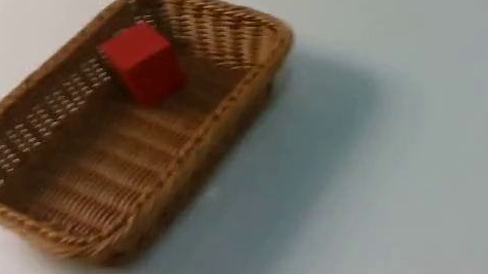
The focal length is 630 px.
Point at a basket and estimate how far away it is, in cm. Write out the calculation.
Location: (222, 118)
Edge pixels: (17, 233), (228, 3)
Size in pixels = √((228 − 17)² + (233 − 3)²) = 312 px
True size ≈ 28.5 cm
Distance from the camera = focal length × true size ÷ size in pixels = 630 × 28.5 ÷ 312 = 57.5 cm
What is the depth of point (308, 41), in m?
0.673
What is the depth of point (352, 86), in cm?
62.2
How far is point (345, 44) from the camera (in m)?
0.664
